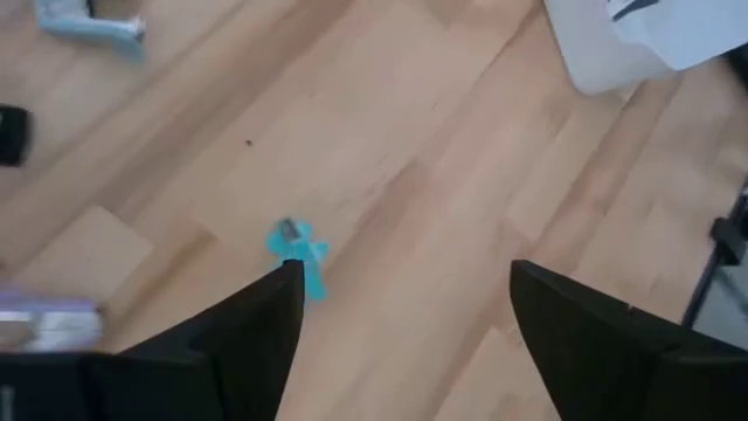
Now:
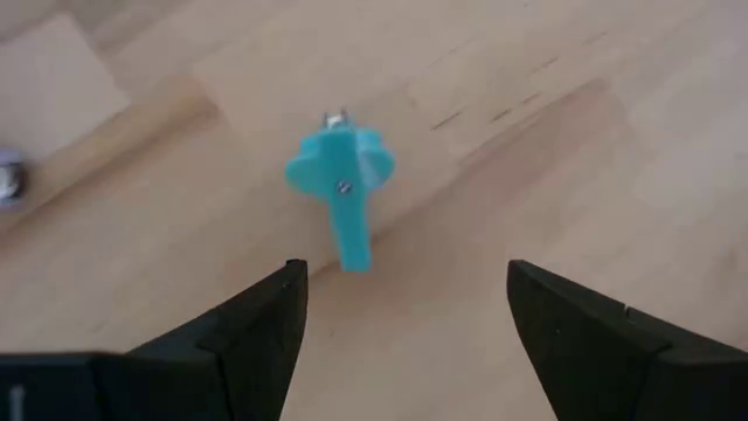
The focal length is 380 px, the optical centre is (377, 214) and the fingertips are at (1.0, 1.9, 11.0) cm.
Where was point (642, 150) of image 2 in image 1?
[444, 192]
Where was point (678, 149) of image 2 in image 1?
[462, 186]
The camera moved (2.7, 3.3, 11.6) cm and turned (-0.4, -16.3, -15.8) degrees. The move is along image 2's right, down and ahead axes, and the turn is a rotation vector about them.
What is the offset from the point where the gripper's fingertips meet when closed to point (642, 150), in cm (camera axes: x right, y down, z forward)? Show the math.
Same point in image 1: (444, 192)
Lens distortion: small
Corrected for the turn = (444, 192) rotated by (0.4, 16.3, 15.8) degrees = (568, 224)
Parallax in x = 568 - 642 = -74 px
Pixels from centre = 568 - 377 = 191 px
Depth = (focal length * move right - pixels from centre * move ahead) / parallax = (380 * 2.7 - 191 * 11.6) / (-74) = (1026 - 2215.6) / (-74) = -1189.6 / (-74) = 16.1 cm
Right of the camera ~ 11.4 cm
Down from the camera ~ -2.7 cm
From the fingertips = (right, down, depth) - fingertips = (11.4, -2.7, 16.1) - (1.0, 1.9, 11.0) = (10.4, -4.6, 5.1) cm
Between the fingers? no
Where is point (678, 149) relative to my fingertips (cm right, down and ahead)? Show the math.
Same point in image 1: (462, 186)
Lens distortion: small
Corrected for the turn = (462, 186) rotated by (0.4, 16.3, 15.8) degrees = (591, 223)
Parallax in x = 591 - 678 = -87 px
Pixels from centre = 591 - 377 = 214 px
Depth = (focal length * move right - pixels from centre * move ahead) / parallax = (380 * 2.7 - 214 * 11.6) / (-87) = (1026 - 2482.4) / (-87) = -1456.4 / (-87) = 16.7 cm
Right of the camera ~ 13.4 cm
Down from the camera ~ -2.9 cm
From the fingertips = (right, down, depth) - fingertips = (13.4, -2.9, 16.7) - (1.0, 1.9, 11.0) = (12.4, -4.8, 5.7) cm
Between the fingers? no
